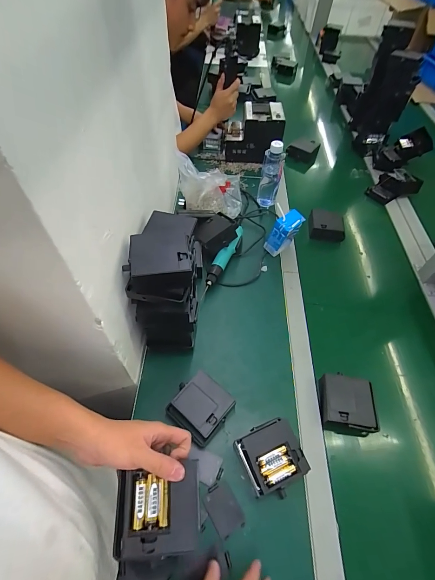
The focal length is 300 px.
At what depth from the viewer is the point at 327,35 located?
1785 millimetres

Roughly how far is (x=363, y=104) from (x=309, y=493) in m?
1.34

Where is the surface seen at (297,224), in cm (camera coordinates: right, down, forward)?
(19.2, -15.8, 71.0)

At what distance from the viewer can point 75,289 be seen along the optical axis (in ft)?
1.04

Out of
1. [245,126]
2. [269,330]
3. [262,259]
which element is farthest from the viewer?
[245,126]

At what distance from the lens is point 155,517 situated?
32.4 cm

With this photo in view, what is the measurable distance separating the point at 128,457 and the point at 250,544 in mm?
265

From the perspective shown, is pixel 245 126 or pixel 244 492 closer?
pixel 244 492

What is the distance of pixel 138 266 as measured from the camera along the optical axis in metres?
0.41

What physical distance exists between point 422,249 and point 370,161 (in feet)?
1.64

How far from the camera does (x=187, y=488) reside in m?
0.34

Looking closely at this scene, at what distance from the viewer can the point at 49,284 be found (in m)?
0.31

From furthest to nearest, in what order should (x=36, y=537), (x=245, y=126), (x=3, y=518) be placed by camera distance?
(x=245, y=126)
(x=36, y=537)
(x=3, y=518)

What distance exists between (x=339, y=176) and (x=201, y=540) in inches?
54.39

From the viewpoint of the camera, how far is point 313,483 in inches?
18.36

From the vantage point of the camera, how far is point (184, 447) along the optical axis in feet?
1.23

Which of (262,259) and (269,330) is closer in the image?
(269,330)

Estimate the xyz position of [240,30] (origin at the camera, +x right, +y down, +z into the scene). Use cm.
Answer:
(13.3, -153.2, 174.3)

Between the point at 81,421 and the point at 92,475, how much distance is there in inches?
4.97

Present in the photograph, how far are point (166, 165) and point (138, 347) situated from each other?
0.55 m

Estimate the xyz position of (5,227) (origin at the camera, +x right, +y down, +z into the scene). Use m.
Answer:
(-0.175, -0.051, 0.244)

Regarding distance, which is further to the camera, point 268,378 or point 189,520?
point 268,378

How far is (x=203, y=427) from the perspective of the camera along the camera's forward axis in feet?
1.60
